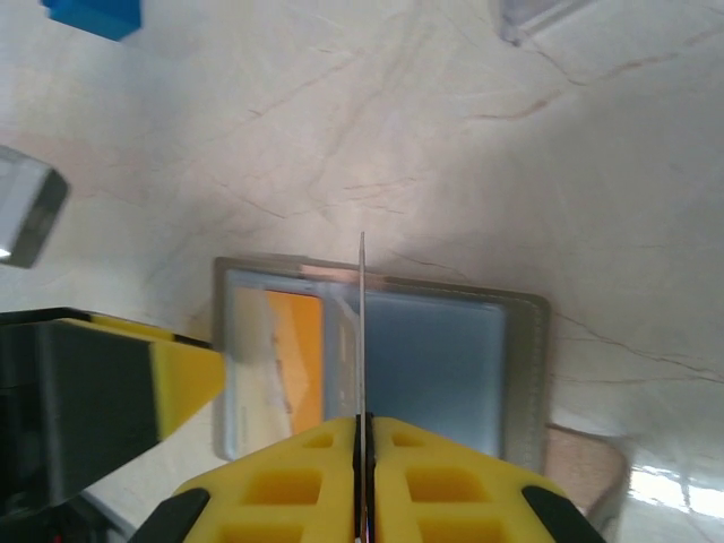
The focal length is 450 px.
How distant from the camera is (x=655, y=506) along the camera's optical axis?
0.390ft

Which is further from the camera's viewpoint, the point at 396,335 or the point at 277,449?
the point at 396,335

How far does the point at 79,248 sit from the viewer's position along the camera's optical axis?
0.332m

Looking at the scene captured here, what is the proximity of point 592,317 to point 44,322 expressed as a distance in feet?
0.558

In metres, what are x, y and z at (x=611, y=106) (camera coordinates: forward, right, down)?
(0.120, 0.069, -0.045)

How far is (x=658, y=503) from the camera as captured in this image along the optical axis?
0.389 feet

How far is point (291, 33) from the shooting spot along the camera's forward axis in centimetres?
18.9

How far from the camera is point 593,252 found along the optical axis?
12.5 cm

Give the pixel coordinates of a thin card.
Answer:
[362,327]

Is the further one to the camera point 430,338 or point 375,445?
point 430,338

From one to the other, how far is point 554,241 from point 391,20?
9.8 cm

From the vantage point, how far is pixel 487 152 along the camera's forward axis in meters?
0.141

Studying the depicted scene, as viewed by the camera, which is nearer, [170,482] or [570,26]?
[570,26]

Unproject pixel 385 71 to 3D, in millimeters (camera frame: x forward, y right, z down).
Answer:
(162, 10, -74)

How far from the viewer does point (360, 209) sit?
17.3 centimetres

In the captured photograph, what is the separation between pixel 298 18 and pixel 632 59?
0.131 meters

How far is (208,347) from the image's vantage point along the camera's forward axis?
233 mm
